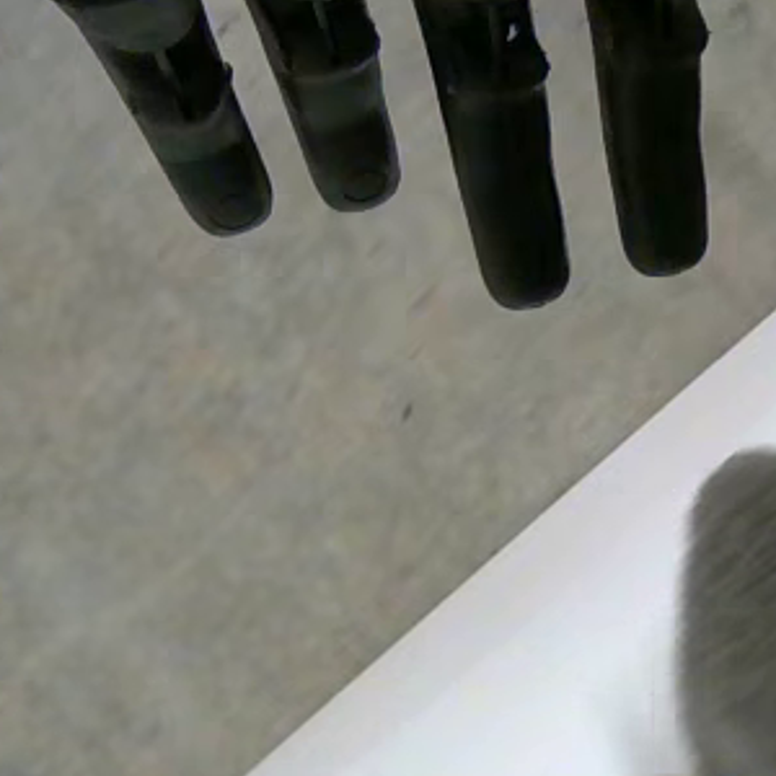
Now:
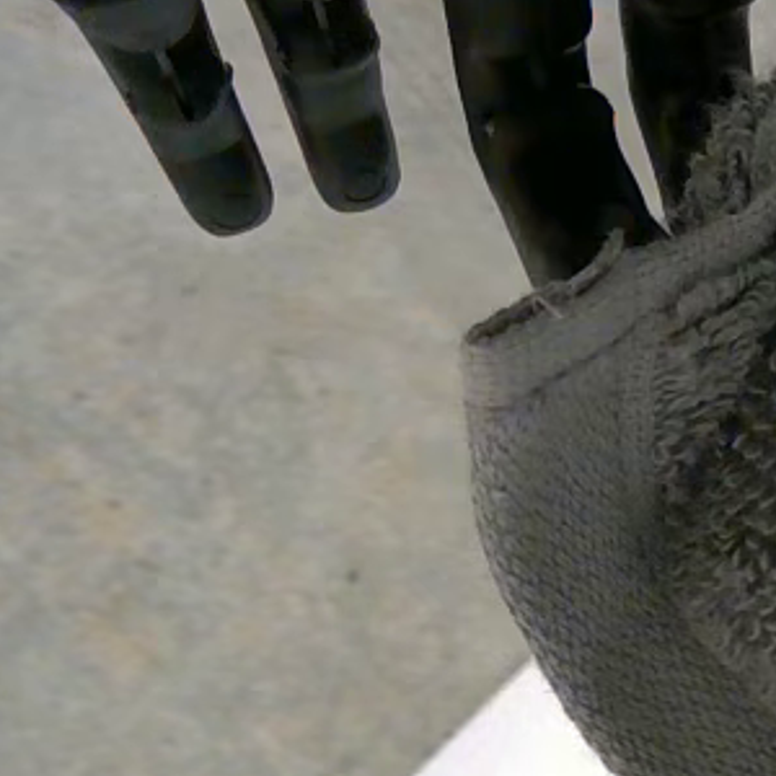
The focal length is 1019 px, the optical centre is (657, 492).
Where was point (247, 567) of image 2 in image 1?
[315, 401]
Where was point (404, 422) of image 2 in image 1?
[453, 273]
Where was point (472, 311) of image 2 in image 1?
hidden
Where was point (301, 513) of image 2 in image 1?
[361, 355]
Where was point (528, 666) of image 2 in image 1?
[561, 498]
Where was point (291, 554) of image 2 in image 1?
[353, 391]
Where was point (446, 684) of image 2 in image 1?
[490, 509]
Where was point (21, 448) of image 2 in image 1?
[124, 295]
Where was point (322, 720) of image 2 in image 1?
[382, 534]
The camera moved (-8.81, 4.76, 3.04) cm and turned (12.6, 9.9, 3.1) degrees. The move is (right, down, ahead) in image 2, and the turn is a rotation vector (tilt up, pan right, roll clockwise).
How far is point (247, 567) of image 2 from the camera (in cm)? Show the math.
Match in image 1: (315, 401)
Lens distortion: small
Without the rotation = (315, 401) rotated by (-12.6, -9.9, -3.1) degrees = (102, 654)
Disparity in x = 102 - 247 = -145 px
Pixels from centre = 102 - 657 = -555 px
Depth = (focal length * move right - pixels from centre * move ahead) / disparity = (1019 * (-8.81) - (-555) * 3.04) / (-145) = (-8977.39 - (-1687.2)) / (-145) = -7290.19 / (-145) = 50.3 cm
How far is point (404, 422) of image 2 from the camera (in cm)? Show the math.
Match in image 1: (453, 273)
Lens distortion: small
Without the rotation = (453, 273) rotated by (-12.6, -9.9, -3.1) degrees = (262, 512)
Disparity in x = 262 - 404 = -142 px
Pixels from centre = 262 - 657 = -395 px
Depth = (focal length * move right - pixels from centre * move ahead) / disparity = (1019 * (-8.81) - (-395) * 3.04) / (-142) = (-8977.39 - (-1200.8)) / (-142) = -7776.59 / (-142) = 54.8 cm
